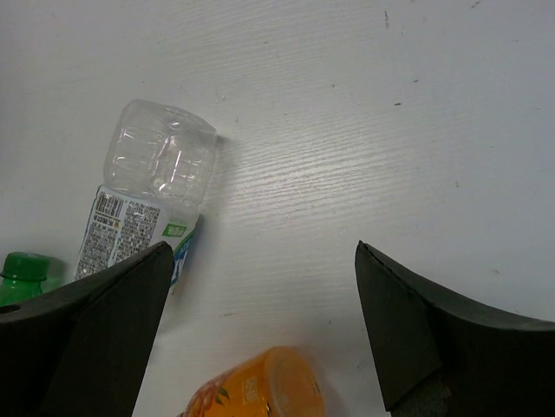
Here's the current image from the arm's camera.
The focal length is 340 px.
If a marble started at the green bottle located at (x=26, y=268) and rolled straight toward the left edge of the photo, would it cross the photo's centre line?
no

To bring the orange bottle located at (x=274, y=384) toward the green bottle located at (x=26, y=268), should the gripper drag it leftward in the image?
yes

